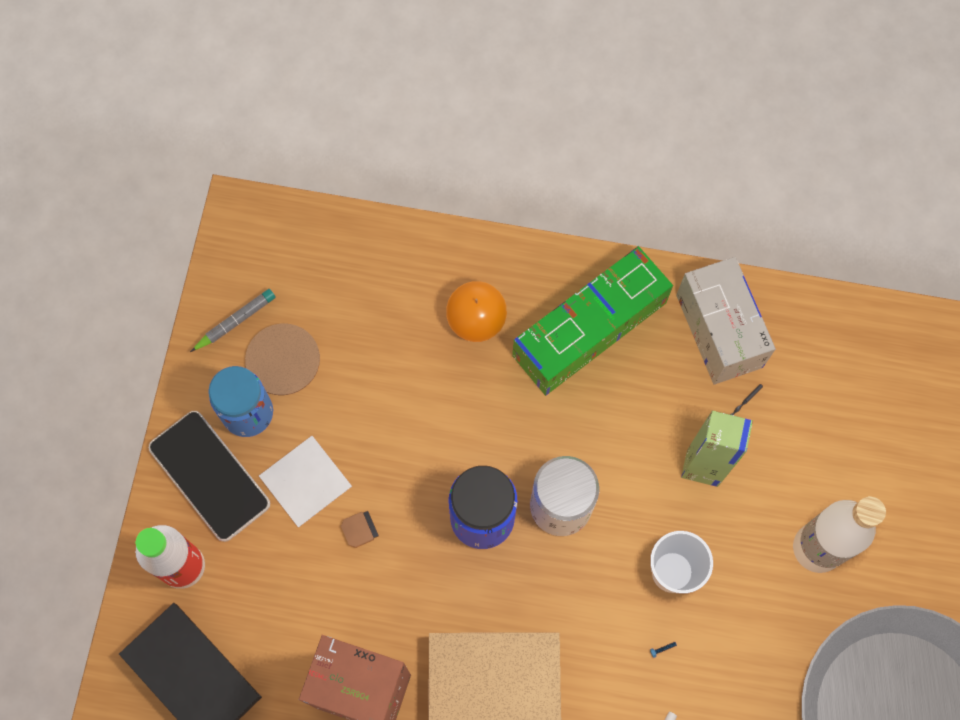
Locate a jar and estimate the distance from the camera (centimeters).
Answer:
(240, 401), 159.6 centimeters

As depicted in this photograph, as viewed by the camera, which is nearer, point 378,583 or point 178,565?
point 178,565

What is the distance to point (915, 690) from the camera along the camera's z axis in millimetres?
1602

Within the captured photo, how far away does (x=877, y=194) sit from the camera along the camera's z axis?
259.2cm

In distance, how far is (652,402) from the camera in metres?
1.705

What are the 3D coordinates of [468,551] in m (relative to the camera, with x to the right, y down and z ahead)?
(-0.014, 0.227, 1.652)

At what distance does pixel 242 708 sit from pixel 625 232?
1.291m

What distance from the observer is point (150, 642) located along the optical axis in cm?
159.8

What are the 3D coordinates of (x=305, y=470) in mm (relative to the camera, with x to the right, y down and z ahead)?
(-210, 133, 1677)

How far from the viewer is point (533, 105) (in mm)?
2644

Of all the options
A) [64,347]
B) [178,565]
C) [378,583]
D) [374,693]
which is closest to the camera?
[374,693]

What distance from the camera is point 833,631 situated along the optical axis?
158.1 cm

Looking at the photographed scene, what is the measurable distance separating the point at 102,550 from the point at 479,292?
1.050m

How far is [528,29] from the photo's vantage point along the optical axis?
2.691 m

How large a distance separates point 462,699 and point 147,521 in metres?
0.432

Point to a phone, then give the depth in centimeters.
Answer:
[209,476], 166.9 centimeters

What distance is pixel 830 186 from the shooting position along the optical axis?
2.597 m

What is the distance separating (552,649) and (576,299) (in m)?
0.412

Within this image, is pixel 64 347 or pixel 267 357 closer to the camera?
pixel 267 357
